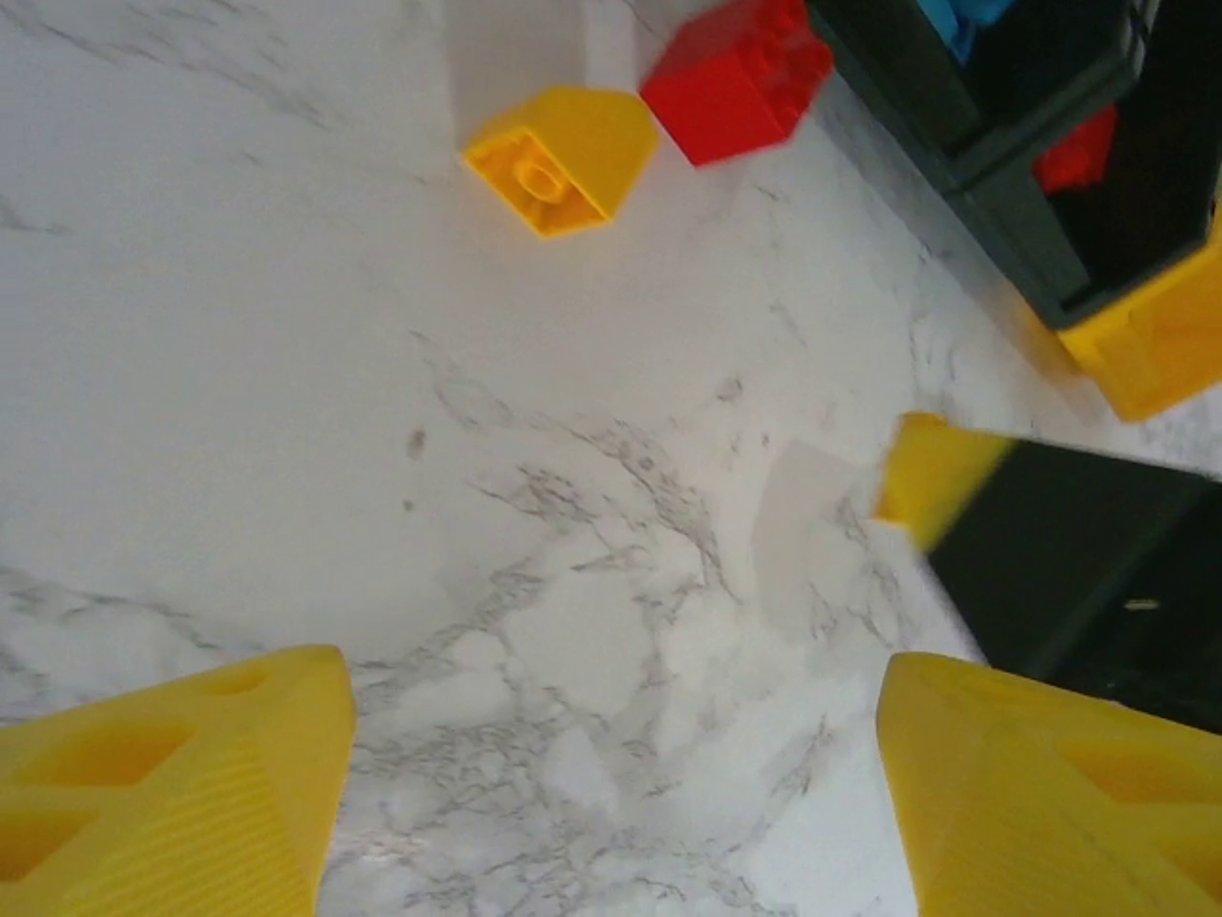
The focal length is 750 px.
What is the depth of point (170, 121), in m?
0.152
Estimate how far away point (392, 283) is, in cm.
18.3
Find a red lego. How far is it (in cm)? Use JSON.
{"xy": [732, 86], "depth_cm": 20.4}
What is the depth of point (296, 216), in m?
0.168
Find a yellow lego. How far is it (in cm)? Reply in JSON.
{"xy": [566, 153], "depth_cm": 17.4}
